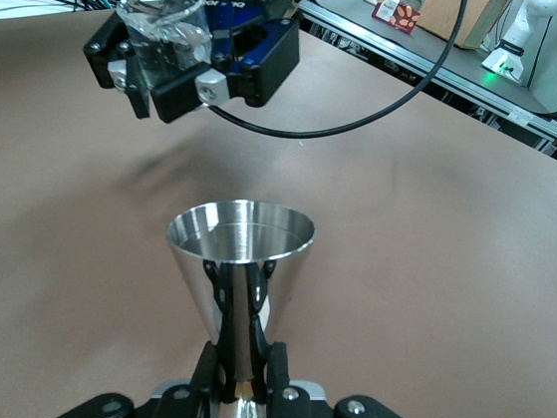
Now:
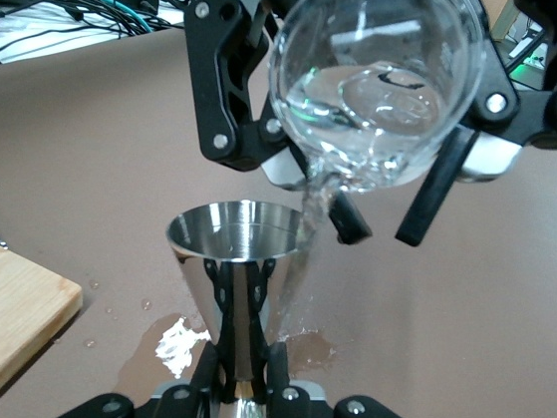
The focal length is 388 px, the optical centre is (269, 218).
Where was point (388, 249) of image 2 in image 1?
[335, 246]
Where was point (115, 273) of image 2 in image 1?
[22, 259]
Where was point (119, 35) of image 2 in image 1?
[73, 8]
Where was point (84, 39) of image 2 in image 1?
[31, 8]
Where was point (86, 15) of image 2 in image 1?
out of view
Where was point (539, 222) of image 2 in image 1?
[493, 225]
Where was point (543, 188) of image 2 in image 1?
[501, 191]
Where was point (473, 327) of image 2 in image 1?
[414, 329]
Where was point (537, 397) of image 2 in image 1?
[471, 401]
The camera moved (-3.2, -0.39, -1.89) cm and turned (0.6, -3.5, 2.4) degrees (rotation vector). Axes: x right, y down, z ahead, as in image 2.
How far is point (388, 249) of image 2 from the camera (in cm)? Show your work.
Match in image 1: (335, 246)
Lens distortion: small
With the camera's turn undone = (335, 246) rotated by (-0.6, 3.5, -2.4) degrees = (361, 247)
Parallax in x = 361 − 388 = -27 px
Pixels from centre = 361 − 269 = 92 px
Depth = (focal length × move right − pixels from centre × move ahead) / parallax = (388 × (-3.2) − 92 × (-1.89)) / (-27) = (-1241.6 − (-173.88)) / (-27) = -1067.72 / (-27) = 39.5 cm
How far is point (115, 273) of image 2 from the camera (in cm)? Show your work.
Match in image 1: (22, 259)
Lens distortion: small
With the camera's turn undone = (22, 259) rotated by (-0.6, 3.5, -2.4) degrees = (56, 271)
Parallax in x = 56 − 115 = -59 px
Pixels from centre = 56 − 269 = -213 px
Depth = (focal length × move right − pixels from centre × move ahead) / parallax = (388 × (-3.2) − (-213) × (-1.89)) / (-59) = (-1241.6 − 402.57) / (-59) = -1644.17 / (-59) = 27.9 cm
